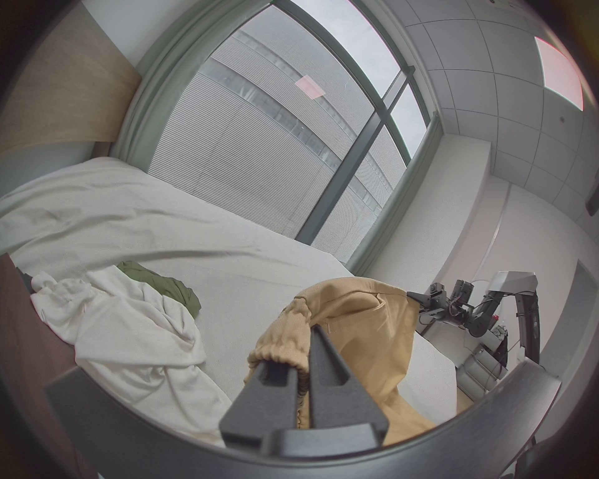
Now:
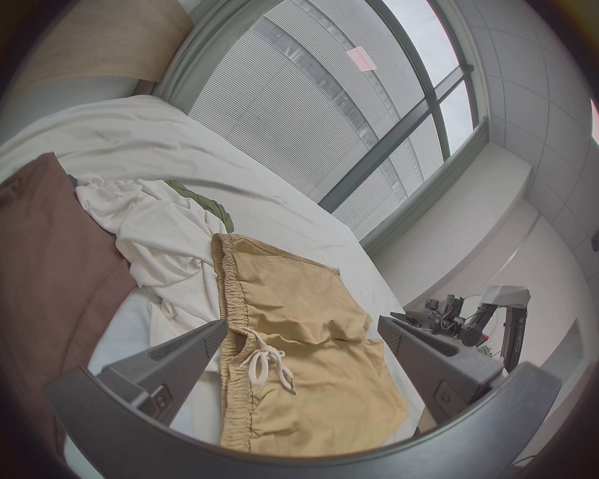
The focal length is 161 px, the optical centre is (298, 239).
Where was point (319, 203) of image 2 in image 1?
[296, 237]
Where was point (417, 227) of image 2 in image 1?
[399, 233]
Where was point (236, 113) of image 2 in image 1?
[196, 163]
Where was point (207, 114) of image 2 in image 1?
[168, 168]
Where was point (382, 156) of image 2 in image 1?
[348, 175]
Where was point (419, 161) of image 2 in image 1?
[384, 170]
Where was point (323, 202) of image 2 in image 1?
[300, 234]
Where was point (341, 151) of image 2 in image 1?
[307, 180]
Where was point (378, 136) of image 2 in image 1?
[340, 156]
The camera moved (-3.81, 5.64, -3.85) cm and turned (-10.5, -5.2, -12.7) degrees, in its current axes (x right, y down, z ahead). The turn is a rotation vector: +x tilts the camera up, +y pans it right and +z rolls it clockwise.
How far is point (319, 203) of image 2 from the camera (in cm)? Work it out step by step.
Match in image 1: (296, 237)
Lens distortion: small
Without the rotation = (296, 237) rotated by (10.5, 5.2, 12.7) degrees = (314, 208)
Parallax in x = 314 - 319 = -5 px, too small to triangulate
Estimated depth ≈ 156.6 cm
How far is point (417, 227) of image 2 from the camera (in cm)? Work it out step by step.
Match in image 1: (399, 233)
Lens distortion: too large to triangulate
Estimated depth ≈ 181.2 cm
